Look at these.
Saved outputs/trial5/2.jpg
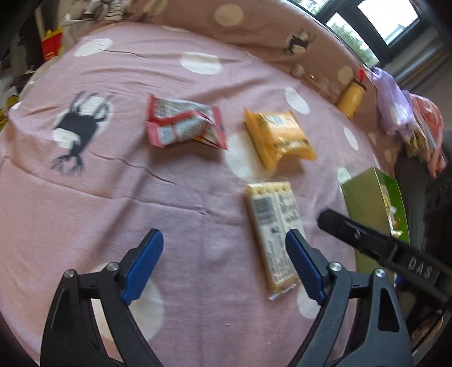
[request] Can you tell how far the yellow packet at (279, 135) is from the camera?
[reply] 181 millimetres
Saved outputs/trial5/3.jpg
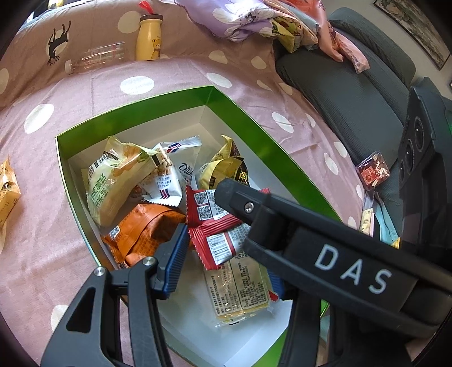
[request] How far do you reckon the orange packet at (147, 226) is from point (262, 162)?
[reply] 154 millimetres
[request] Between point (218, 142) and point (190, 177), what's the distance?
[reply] 98 millimetres
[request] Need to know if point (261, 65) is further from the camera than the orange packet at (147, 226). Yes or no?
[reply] yes
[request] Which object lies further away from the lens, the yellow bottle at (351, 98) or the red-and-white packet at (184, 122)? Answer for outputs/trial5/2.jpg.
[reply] the yellow bottle
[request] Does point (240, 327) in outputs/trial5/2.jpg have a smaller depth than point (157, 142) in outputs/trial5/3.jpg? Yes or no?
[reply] yes
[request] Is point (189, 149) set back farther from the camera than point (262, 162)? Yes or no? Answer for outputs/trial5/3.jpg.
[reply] no
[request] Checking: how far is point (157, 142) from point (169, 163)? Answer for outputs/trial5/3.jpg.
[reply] 87 millimetres
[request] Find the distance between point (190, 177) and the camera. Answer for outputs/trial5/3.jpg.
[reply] 173 millimetres
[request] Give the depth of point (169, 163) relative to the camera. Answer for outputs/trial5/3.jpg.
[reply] 143 millimetres
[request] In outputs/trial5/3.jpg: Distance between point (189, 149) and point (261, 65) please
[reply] 603 millimetres
